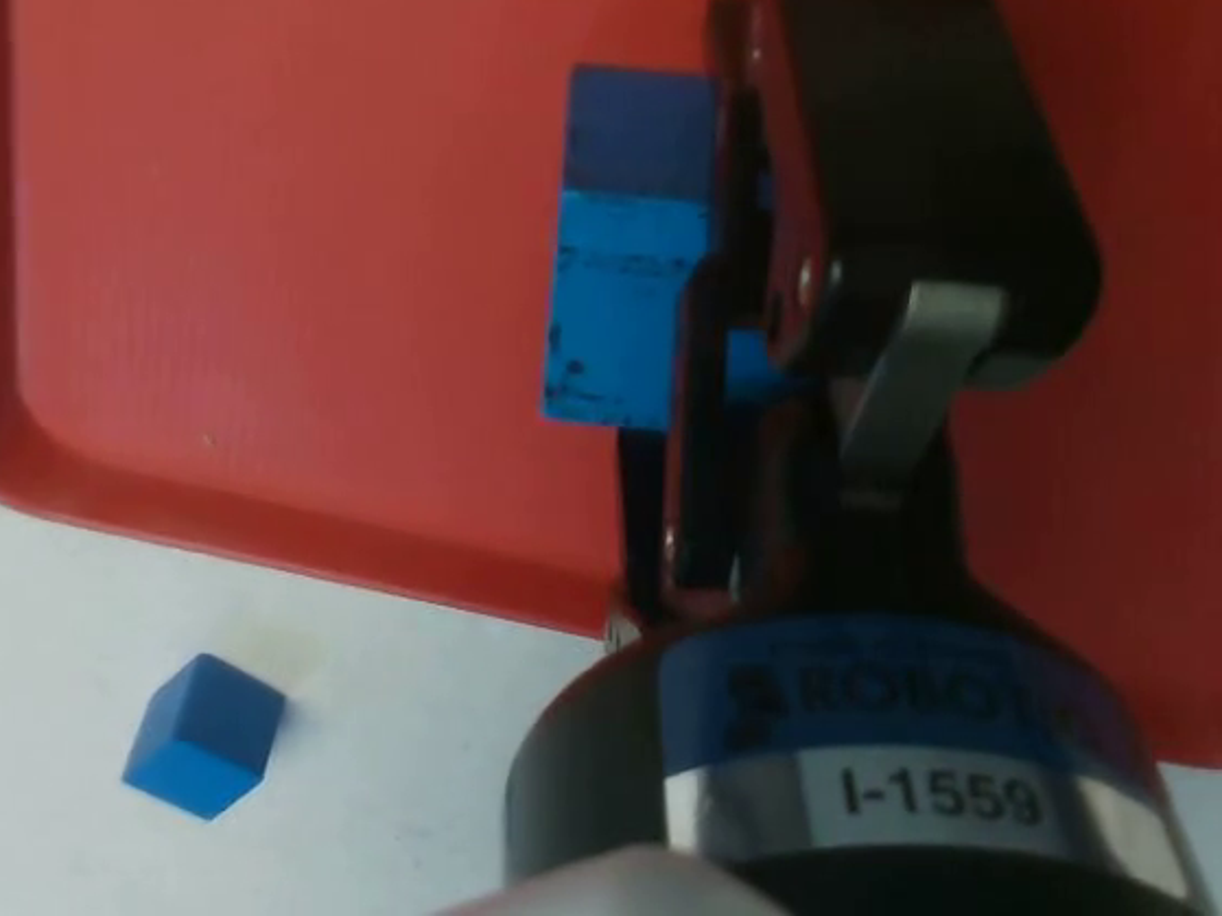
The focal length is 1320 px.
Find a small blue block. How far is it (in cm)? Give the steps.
Location: (206, 735)
Edges: (177, 808), (237, 667)
Span in the image = √((237 - 177)² + (808 - 667)²) = 153 px
Actual span ≈ 4.1 cm
Depth = focal length · actual span / span in the image = 1320 · 4.1 / 153 = 35.4 cm
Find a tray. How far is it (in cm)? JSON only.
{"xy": [263, 195], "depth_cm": 27.8}
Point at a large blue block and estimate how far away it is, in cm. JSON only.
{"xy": [632, 269], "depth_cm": 20.1}
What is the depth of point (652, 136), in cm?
20.5
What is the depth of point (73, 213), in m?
0.28
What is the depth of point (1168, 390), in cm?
29.3
